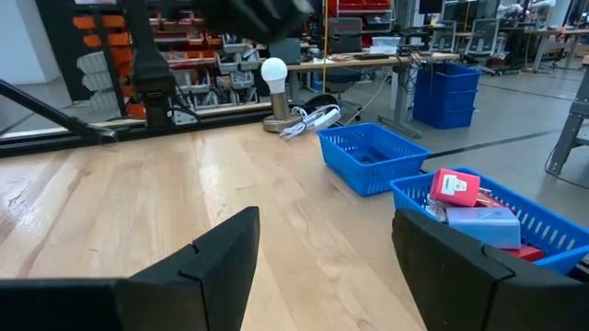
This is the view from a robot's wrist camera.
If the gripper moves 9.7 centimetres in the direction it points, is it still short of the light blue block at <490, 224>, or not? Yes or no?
Yes

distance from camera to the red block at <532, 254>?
25.4 centimetres from the camera.

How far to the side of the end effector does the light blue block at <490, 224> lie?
Estimate: 16.1 centimetres to the right.

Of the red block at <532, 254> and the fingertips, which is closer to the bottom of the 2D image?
The red block at <532, 254> is nearer the bottom of the 2D image than the fingertips.

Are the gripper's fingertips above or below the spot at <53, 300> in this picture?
In the picture, the gripper's fingertips are above the spot at <53, 300>.

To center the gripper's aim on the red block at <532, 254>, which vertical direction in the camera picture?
I'd say down.

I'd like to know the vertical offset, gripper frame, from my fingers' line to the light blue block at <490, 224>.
Roughly 8.4 centimetres down.

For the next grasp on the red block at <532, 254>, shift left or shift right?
Pretty sure it's right.

